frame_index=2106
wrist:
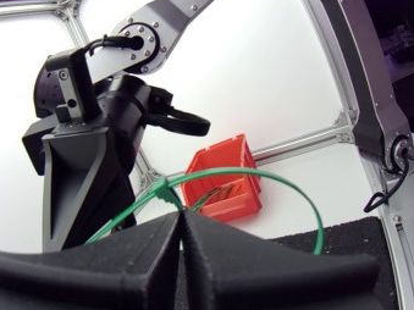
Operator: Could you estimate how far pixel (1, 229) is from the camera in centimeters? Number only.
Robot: 50.5
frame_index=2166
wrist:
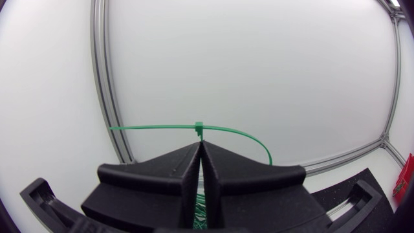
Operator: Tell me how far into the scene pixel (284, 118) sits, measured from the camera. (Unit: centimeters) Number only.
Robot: 36.4
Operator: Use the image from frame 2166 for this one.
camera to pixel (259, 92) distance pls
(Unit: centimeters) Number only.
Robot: 34.9
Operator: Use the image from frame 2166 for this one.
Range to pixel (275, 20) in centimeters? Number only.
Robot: 28.0
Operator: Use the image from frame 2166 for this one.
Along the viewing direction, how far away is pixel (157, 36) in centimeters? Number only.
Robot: 32.7
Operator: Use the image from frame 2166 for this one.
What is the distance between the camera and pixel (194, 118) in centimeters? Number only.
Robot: 39.2
